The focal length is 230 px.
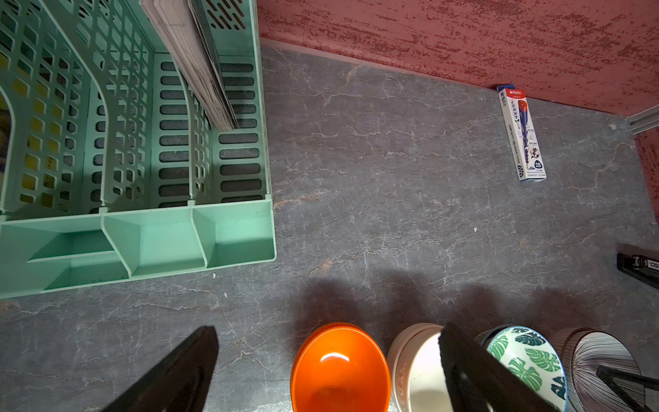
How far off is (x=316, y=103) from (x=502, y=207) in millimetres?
385

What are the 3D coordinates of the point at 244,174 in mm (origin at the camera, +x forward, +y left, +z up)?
(349, 124, 42)

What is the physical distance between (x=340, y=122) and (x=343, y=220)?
0.528 feet

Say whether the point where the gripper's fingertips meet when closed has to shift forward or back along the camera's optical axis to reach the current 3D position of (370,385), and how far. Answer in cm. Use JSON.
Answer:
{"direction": "forward", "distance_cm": 18.3}

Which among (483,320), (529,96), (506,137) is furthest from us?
(529,96)

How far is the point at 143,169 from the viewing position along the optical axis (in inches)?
12.03

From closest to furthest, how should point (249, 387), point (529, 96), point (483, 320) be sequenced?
1. point (249, 387)
2. point (483, 320)
3. point (529, 96)

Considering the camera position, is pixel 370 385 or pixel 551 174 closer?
pixel 370 385

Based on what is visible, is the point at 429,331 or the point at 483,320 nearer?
the point at 429,331

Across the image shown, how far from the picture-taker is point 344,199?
0.374 meters

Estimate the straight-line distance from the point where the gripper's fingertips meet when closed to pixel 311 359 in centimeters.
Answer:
22.8

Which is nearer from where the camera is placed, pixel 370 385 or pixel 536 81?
pixel 370 385

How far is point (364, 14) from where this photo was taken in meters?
0.385

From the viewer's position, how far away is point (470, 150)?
1.453ft

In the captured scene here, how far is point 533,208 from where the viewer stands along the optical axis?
44.1cm

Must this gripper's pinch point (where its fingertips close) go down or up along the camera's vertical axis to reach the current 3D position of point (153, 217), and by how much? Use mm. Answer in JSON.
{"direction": "up", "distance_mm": 36}

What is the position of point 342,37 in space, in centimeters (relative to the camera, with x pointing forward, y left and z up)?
(42.6, -2.8, 28.7)

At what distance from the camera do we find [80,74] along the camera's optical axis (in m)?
0.318

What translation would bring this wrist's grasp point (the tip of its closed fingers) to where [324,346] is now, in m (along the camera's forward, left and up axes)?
(0.194, 0.003, -0.116)

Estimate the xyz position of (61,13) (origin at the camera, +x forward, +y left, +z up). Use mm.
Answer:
(198, 228, 153)

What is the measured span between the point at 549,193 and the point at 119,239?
697mm

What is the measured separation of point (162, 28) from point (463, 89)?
19.97 inches

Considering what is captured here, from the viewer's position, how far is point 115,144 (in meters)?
0.255

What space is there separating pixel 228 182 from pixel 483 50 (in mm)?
508

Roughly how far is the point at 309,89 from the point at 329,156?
0.400 ft

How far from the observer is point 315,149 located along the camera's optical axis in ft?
1.257

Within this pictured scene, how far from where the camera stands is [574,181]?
1.557 feet
